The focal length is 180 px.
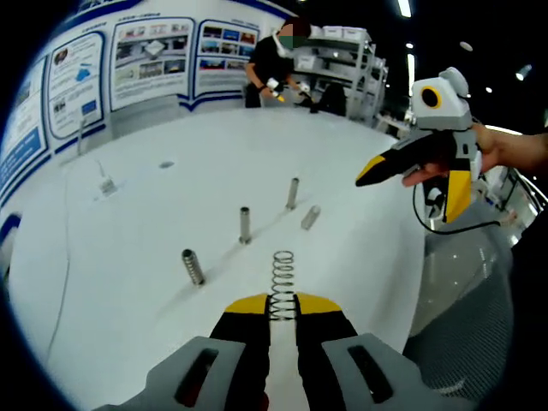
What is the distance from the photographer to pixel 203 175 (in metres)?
0.375

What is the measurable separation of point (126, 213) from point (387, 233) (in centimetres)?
49.7

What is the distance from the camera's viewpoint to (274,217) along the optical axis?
0.989 ft

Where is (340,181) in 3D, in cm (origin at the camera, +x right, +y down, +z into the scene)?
(15.8, -7.2, 43.4)

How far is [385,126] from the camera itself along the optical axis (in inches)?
171.02

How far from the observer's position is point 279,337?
156 millimetres

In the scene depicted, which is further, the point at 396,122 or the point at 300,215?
the point at 396,122

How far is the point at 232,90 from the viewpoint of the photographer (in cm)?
206.9

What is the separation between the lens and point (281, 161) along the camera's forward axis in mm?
475

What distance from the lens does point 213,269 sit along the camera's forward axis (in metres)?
0.211

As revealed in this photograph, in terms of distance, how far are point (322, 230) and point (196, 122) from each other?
0.824 meters

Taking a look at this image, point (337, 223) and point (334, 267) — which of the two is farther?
point (337, 223)

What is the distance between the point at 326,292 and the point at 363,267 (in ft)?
0.249

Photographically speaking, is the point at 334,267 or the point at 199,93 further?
the point at 199,93

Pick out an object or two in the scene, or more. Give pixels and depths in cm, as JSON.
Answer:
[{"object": "loose spring", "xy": [311, 217], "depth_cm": 29.9}, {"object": "held spring", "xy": [282, 275], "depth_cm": 21.4}]

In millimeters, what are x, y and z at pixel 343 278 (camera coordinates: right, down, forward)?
(89, 93, 222)

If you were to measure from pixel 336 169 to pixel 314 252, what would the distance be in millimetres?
315

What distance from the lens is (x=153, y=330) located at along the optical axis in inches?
5.15
